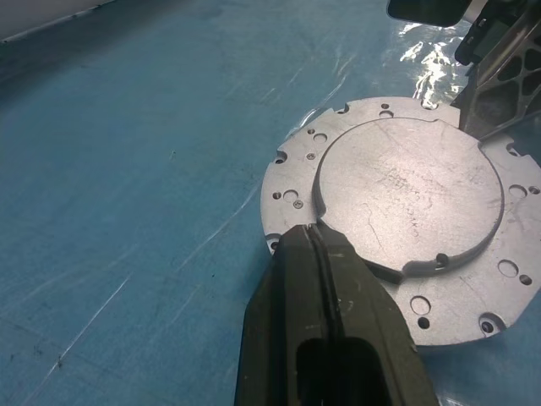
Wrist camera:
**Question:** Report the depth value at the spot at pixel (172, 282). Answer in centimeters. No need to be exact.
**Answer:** 14cm

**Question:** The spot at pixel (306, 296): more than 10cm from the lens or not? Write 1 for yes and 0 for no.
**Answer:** 0

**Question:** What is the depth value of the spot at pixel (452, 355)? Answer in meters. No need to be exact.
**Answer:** 0.11m

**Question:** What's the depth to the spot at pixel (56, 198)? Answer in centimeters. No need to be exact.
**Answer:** 19cm

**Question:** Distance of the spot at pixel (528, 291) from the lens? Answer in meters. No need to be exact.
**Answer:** 0.09m

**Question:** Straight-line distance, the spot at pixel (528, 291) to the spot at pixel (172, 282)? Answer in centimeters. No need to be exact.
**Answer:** 13cm

